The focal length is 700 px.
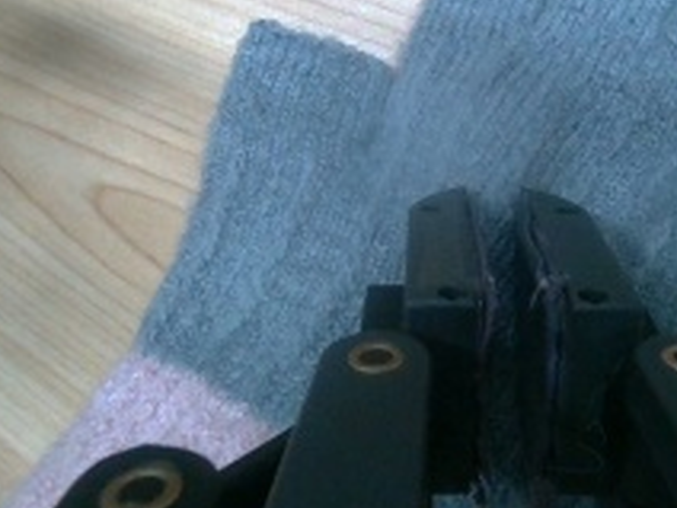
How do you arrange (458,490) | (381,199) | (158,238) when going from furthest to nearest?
(158,238) → (381,199) → (458,490)

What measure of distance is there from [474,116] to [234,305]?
0.148 feet

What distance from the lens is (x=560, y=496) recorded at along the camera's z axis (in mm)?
80

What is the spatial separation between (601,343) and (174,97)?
0.363ft

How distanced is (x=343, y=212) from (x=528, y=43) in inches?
1.59

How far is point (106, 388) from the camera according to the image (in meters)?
0.129

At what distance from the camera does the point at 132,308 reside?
0.137m

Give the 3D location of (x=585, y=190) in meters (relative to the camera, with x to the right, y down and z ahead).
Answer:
(0.035, -0.009, 0.094)

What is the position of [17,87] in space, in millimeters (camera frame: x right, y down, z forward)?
(-72, -38, 166)

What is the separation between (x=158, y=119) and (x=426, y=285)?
9.4 cm

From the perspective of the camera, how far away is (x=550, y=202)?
9.1 centimetres

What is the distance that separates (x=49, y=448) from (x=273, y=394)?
0.056 m

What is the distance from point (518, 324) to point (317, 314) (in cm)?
2.8

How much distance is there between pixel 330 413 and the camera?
6.3cm

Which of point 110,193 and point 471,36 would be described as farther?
point 110,193

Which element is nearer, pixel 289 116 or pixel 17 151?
pixel 289 116

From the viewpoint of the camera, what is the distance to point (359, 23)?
0.144 meters

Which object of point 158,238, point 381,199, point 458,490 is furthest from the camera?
point 158,238

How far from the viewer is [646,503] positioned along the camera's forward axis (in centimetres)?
6.6

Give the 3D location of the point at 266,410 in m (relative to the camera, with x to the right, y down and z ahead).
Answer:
(-0.009, 0.021, 0.098)

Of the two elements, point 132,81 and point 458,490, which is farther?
point 132,81

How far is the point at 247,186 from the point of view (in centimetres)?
11.0

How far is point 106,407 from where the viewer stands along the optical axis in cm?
11.9
